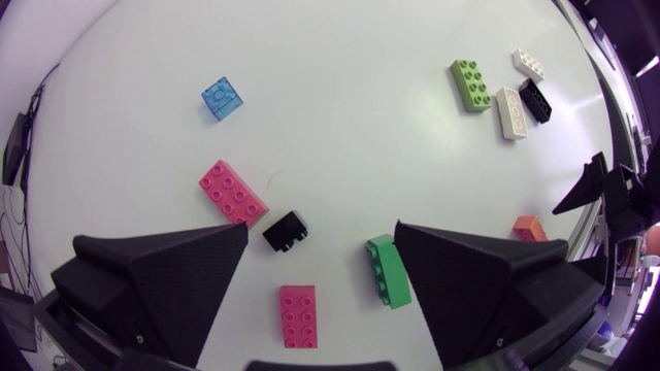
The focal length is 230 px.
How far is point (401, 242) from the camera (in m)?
0.099
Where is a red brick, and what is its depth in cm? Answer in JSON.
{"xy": [235, 191], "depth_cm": 19.3}
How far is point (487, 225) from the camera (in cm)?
20.7
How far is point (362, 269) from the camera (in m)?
0.202
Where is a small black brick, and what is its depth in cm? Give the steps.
Position in the image: (284, 231)
Edge pixels: (270, 244), (303, 220)
Size in the image = sqrt((303 - 270)^2 + (244 - 220)^2) = 41 px
True size ≈ 3.3 cm
Depth = focal length * true size / size in the image = 230 * 3.3 / 41 = 18.5 cm
